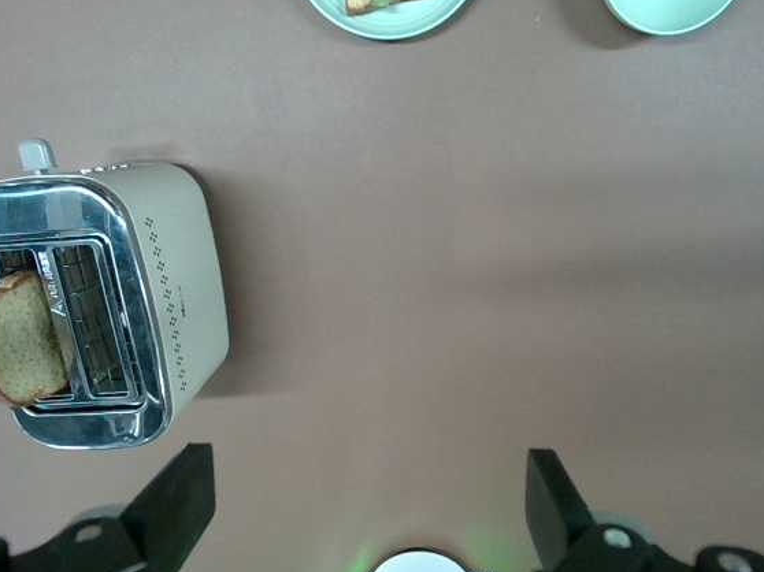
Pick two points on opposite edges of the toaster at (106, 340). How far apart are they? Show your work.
True span ≈ 24.8 cm
Edge pixels: (73, 173), (127, 446)
Span in the image = √((127 − 73)² + (446 − 173)²) = 278 px
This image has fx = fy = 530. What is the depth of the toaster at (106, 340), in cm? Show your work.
Distance = focal length × true span / span in the image = 530 × 24.8 / 278 = 47.3 cm
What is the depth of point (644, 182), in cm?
57.9
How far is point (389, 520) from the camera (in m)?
0.71
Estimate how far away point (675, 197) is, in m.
0.58
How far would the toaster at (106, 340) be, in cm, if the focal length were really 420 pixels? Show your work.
Distance = focal length × true span / span in the image = 420 × 24.8 / 278 = 37.5 cm
